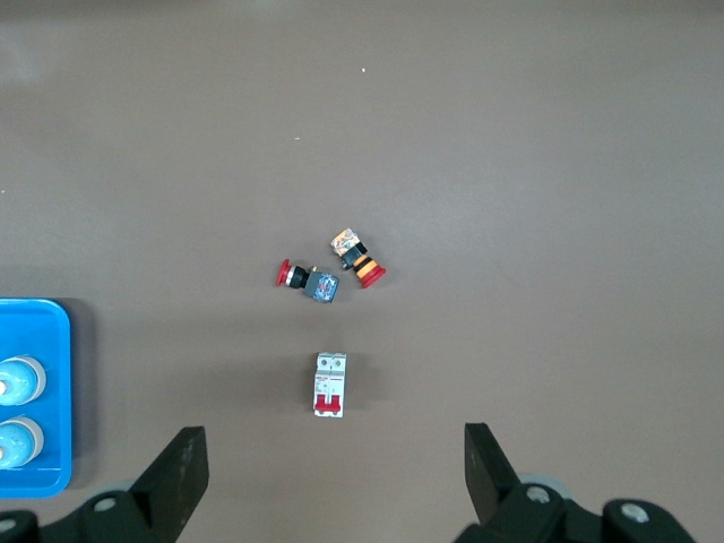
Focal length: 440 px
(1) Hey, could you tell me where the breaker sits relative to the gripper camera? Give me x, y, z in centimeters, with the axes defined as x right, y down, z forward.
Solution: [-4.1, 13.7, 53.5]
